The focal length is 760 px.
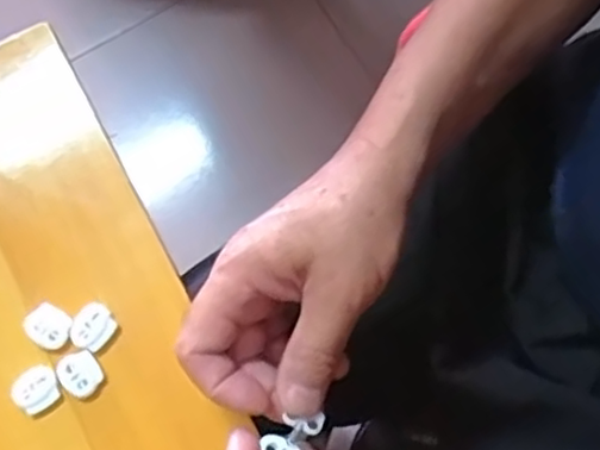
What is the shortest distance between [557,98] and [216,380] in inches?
11.77

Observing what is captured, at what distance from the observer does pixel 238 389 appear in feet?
1.111

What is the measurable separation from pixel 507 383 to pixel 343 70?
0.690m

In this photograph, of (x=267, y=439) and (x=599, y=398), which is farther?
(x=599, y=398)

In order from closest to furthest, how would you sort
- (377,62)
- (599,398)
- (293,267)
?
1. (293,267)
2. (599,398)
3. (377,62)

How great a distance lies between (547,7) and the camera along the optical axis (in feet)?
1.239

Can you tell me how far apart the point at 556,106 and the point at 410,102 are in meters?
0.185

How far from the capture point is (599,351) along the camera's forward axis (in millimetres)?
442

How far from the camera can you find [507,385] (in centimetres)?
45.2

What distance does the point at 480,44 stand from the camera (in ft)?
1.193

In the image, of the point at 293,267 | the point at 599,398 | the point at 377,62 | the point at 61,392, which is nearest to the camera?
the point at 293,267

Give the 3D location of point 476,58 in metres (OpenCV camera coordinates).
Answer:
(0.085, -0.080, 0.364)

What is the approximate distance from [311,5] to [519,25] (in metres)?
0.693

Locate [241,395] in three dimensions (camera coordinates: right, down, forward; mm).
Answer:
(-26, 75, 338)

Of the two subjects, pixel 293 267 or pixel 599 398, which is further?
pixel 599 398

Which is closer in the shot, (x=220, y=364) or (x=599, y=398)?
(x=220, y=364)

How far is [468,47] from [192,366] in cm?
19.5

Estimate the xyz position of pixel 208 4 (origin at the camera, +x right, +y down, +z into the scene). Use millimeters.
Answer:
(-119, -289, 1005)

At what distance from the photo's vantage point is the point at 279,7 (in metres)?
1.023

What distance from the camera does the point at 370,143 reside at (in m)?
0.345

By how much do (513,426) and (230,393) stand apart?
19.6 centimetres

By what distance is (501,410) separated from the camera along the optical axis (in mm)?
451

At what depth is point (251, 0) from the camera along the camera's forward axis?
3.322 feet
